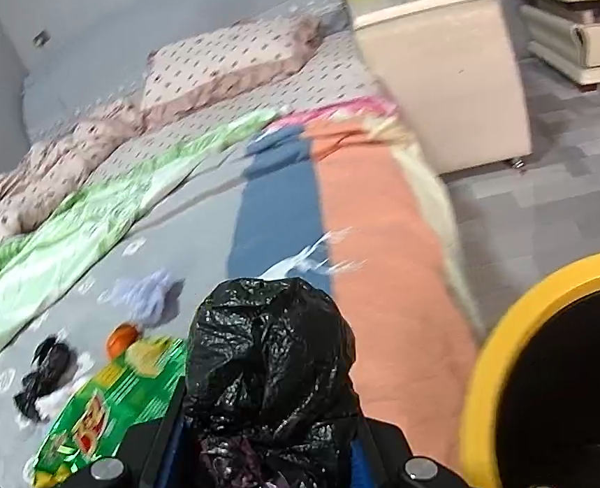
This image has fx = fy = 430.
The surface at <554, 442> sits 0.355 metres from the camera.
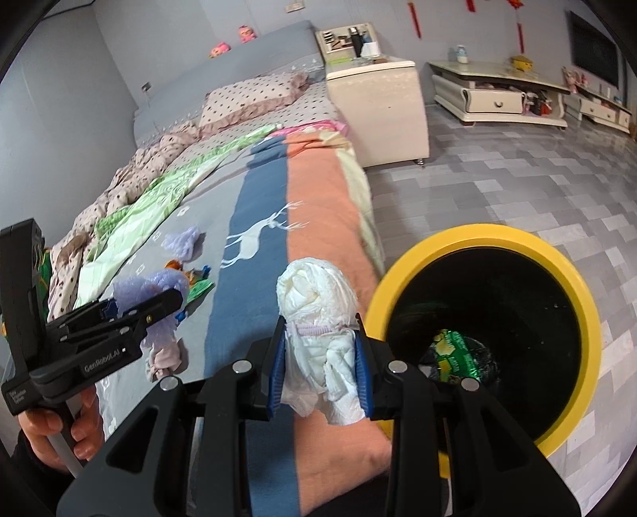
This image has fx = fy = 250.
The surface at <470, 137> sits 1.330 metres from the camera.
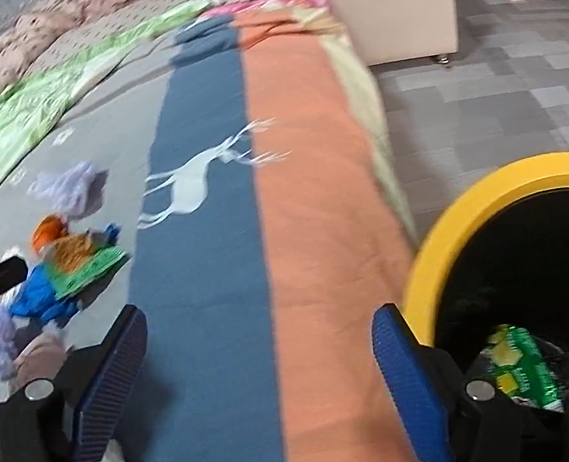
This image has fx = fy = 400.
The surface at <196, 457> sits 0.222 metres from the camera.
